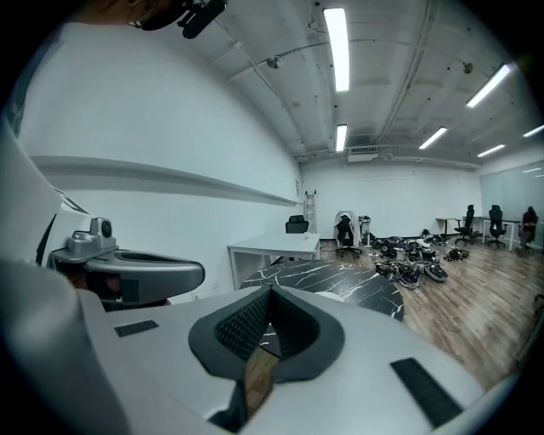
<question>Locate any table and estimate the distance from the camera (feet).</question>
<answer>x=340, y=278, 2 ft</answer>
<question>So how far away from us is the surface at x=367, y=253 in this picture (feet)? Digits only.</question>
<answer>8</answer>
